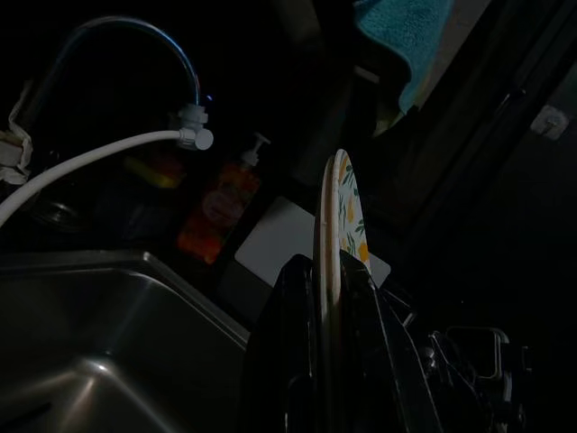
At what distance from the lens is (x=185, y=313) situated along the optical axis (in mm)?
585

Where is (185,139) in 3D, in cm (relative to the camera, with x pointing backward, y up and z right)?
(-46.1, 9.1, -13.5)

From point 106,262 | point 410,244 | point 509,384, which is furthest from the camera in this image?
point 410,244

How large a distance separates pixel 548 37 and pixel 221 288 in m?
0.795

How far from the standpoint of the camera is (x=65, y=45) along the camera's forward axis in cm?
36.8

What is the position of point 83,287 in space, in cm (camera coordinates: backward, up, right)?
(-49.3, -10.4, -28.5)

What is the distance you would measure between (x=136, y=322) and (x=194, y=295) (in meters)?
0.097

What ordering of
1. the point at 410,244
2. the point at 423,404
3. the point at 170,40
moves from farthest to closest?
the point at 410,244
the point at 170,40
the point at 423,404

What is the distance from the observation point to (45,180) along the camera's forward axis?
0.303m

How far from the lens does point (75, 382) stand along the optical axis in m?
0.519

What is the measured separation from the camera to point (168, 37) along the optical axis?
380 millimetres

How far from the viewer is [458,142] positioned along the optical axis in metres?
0.760

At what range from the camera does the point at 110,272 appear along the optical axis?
1.731 feet

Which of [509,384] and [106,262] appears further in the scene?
[106,262]

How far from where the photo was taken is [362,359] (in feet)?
0.219

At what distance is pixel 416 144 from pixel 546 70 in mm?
278

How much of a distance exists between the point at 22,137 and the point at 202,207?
325 mm

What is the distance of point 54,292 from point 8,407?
0.150 meters

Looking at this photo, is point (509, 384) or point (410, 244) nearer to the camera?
point (509, 384)

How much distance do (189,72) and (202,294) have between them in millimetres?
358

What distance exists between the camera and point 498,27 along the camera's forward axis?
2.412 feet

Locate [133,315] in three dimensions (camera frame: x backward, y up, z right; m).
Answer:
(-0.572, -0.165, -0.250)

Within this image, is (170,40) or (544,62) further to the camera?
(544,62)
